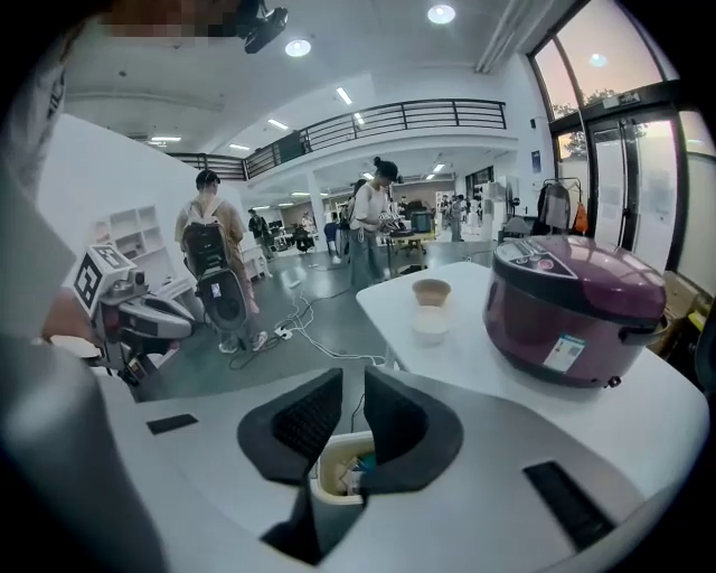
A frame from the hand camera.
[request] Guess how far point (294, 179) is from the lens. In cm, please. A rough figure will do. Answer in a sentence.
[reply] Relative to the camera, point (294, 179) sits at a depth of 451 centimetres.
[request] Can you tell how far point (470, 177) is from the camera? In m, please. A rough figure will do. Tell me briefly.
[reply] Point (470, 177) appears at a camera distance of 5.27 metres.
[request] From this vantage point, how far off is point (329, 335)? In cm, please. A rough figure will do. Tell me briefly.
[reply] Point (329, 335) has a depth from the camera of 155 centimetres.
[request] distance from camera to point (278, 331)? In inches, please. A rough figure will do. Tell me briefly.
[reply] From the lens, point (278, 331) is about 66 inches away.
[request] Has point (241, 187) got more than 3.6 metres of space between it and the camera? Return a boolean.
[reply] True
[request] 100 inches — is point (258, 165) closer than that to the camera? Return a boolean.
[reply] False
